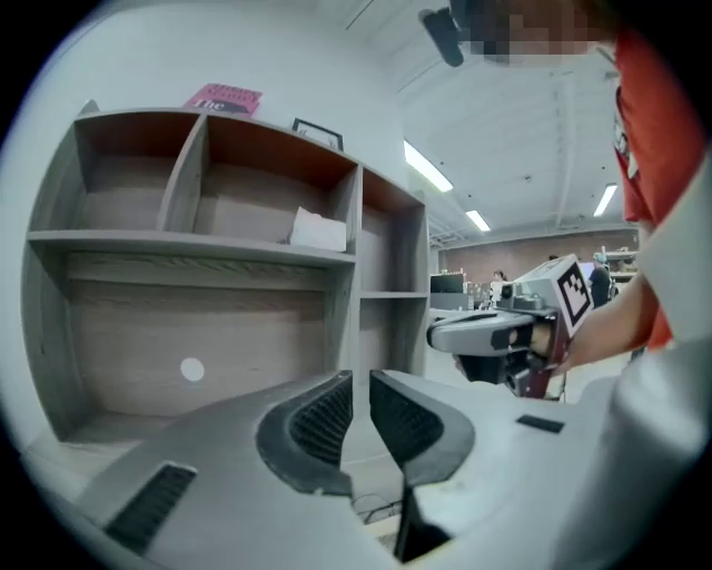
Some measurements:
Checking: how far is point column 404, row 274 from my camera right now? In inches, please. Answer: ~20.5in.
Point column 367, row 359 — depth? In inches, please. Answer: ~19.1in.
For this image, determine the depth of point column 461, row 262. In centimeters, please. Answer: ~384.4cm.
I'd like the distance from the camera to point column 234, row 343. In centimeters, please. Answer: ~29.0cm.
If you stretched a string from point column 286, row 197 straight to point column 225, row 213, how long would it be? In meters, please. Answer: ~0.142m.
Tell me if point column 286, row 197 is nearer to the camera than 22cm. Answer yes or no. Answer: No.
